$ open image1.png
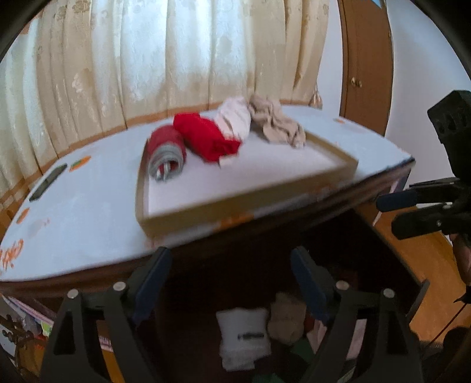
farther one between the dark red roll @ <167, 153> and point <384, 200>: dark red roll @ <167, 153>
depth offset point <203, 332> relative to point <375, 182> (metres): -0.049
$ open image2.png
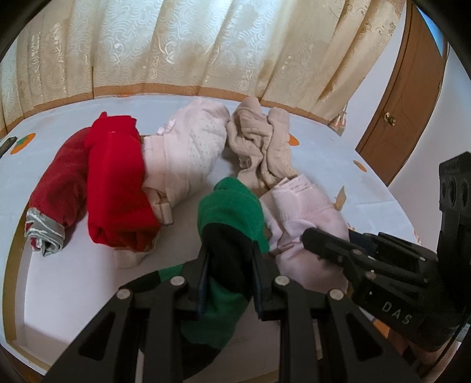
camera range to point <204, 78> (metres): 0.408
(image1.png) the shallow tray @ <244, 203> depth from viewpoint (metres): 0.177
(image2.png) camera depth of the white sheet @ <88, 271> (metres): 0.107
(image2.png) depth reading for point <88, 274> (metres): 0.105
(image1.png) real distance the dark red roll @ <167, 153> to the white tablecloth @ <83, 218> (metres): 0.159
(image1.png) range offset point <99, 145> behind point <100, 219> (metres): 0.258
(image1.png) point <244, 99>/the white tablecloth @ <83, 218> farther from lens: point <244, 99>
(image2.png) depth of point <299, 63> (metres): 0.383
